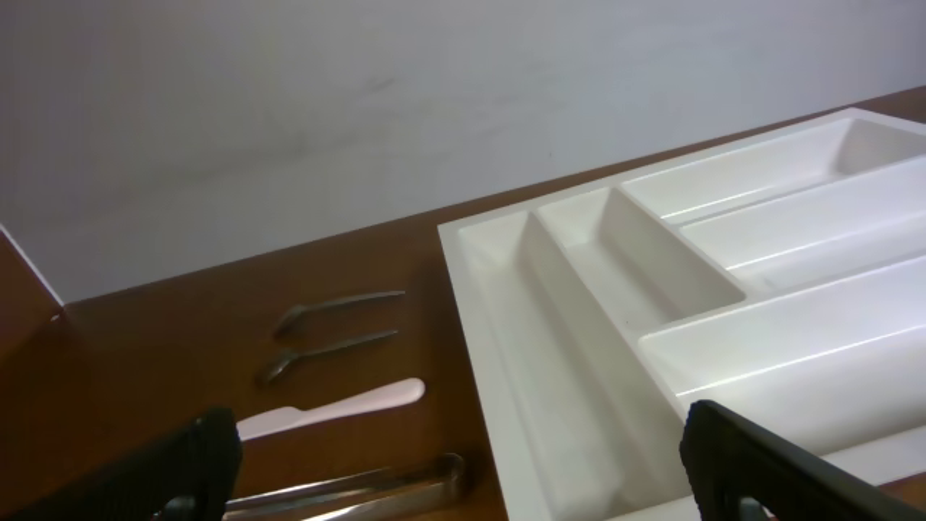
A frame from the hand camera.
[request] Which is nearer to bumping into the top border of the picture: the pale plastic utensil located at (400, 392) or the metal utensil located at (410, 491)?
[reply] The pale plastic utensil
[request] Suppose the pale plastic utensil located at (400, 392) was the goal and the gripper had been traveling to the left as the camera sees it. Has it overshot or stopped short?
[reply] Stopped short
